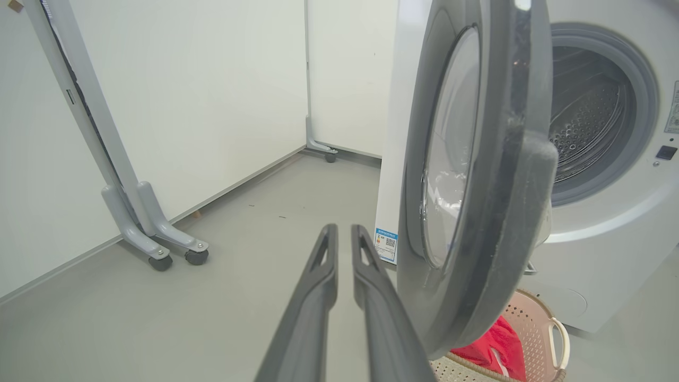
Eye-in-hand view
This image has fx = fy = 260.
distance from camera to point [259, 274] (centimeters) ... 71.8
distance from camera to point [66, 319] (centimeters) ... 53.3
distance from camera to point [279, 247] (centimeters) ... 80.9
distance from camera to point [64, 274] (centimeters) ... 62.0
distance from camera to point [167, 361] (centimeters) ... 50.3
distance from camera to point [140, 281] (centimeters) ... 64.2
